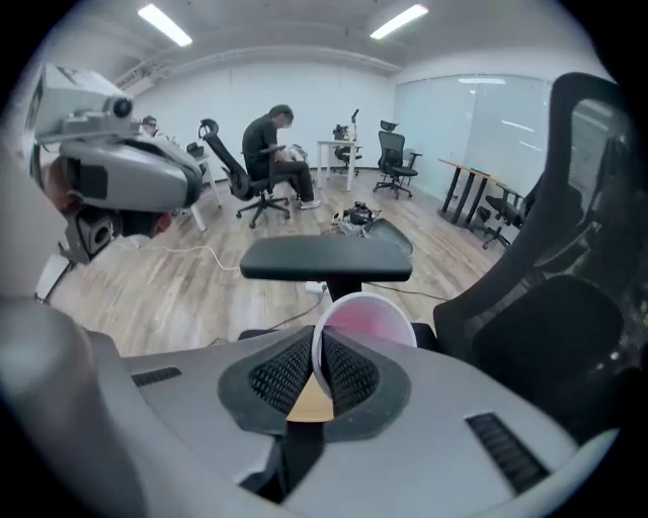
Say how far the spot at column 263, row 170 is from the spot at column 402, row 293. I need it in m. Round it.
Approximately 1.6 m.

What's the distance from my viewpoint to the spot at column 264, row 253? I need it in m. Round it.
It's 0.2 m away.

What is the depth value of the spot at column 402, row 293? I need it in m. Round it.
Looks like 0.9 m.

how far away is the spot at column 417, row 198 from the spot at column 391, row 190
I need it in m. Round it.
0.5 m

